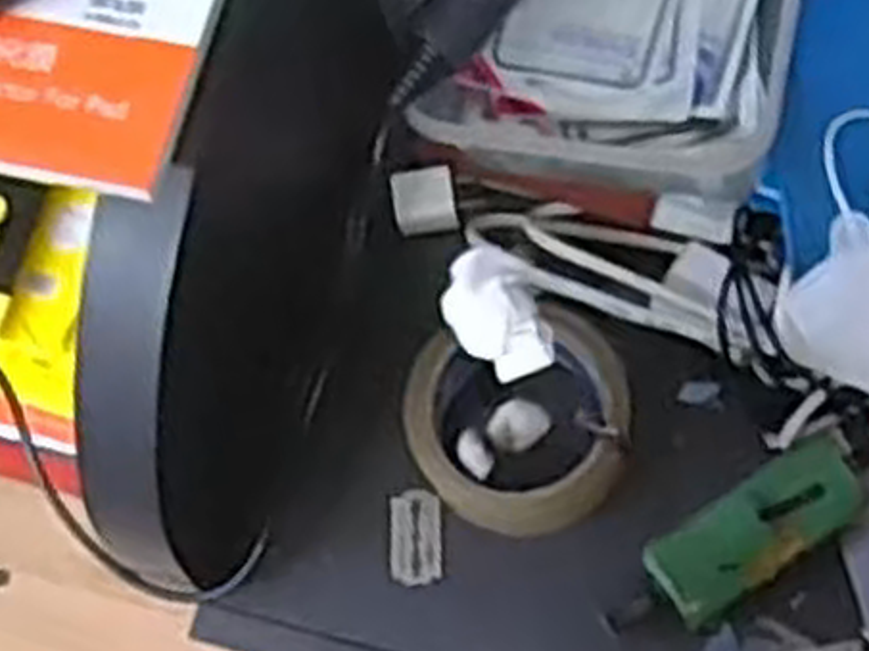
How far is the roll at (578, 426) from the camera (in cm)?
68.4
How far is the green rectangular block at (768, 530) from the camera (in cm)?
67.2
